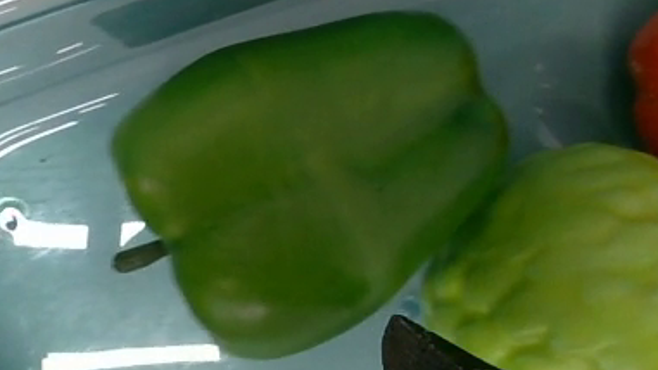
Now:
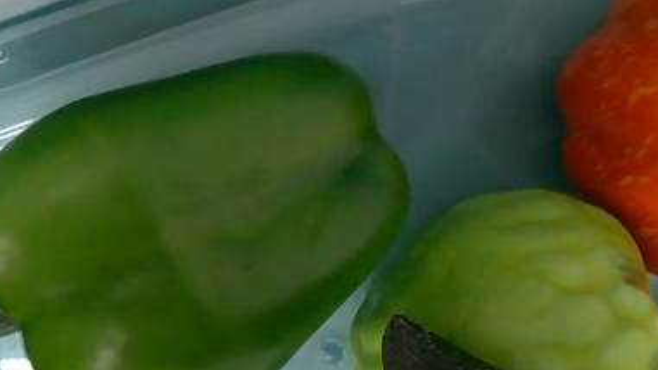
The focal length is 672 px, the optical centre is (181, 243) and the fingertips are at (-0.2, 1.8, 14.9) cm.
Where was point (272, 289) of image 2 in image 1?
[399, 213]
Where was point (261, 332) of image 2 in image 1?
[389, 252]
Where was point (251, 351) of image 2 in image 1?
[379, 270]
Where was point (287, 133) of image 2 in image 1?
[412, 77]
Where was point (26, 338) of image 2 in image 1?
[177, 257]
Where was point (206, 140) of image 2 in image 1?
[346, 79]
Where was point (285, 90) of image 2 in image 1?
[411, 39]
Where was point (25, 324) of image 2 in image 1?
[179, 241]
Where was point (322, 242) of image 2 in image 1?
[440, 173]
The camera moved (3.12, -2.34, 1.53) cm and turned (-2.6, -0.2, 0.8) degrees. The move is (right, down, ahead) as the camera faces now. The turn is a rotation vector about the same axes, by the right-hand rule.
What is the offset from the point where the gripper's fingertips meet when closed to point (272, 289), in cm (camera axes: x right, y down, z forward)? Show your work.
In image 1: (399, 213)
Lens distortion: small
Without the rotation = (399, 213) rotated by (2.6, 0.2, -0.8) degrees = (402, 179)
Parallax in x = 402 - 272 = 130 px
Pixels from centre = 402 - 181 = 221 px
Depth = (focal length * move right - pixels from centre * move ahead) / parallax = (672 * 3.12 - 221 * 1.53) / 130 = (2096.64 - 338.13) / 130 = 1758.51 / 130 = 13.5 cm
Right of the camera = (x - centre x) * depth / focal length = (272 - 181) * 13.5 / 672 = 1.8 cm
Down from the camera = (y - centre y) * depth / focal length = (289 - 243) * 13.5 / 672 = 0.9 cm
From the fingertips = (right, down, depth) - fingertips = (1.8, 0.9, 13.5) - (-0.2, 1.8, 14.9) = (2.0, -0.9, -1.4) cm
Between the fingers? maybe
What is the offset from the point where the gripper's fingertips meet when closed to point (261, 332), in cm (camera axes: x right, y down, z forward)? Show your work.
In image 1: (389, 252)
Lens distortion: small
Without the rotation = (389, 252) rotated by (2.6, 0.2, -0.8) degrees = (392, 219)
Parallax in x = 392 - 261 = 131 px
Pixels from centre = 392 - 181 = 211 px
Depth = (focal length * move right - pixels from centre * move ahead) / parallax = (672 * 3.12 - 211 * 1.53) / 131 = (2096.64 - 322.83) / 131 = 1773.81 / 131 = 13.5 cm
Right of the camera = (x - centre x) * depth / focal length = (261 - 181) * 13.5 / 672 = 1.6 cm
Down from the camera = (y - centre y) * depth / focal length = (332 - 243) * 13.5 / 672 = 1.8 cm
From the fingertips = (right, down, depth) - fingertips = (1.6, 1.8, 13.5) - (-0.2, 1.8, 14.9) = (1.8, 0.0, -1.4) cm
Between the fingers? yes
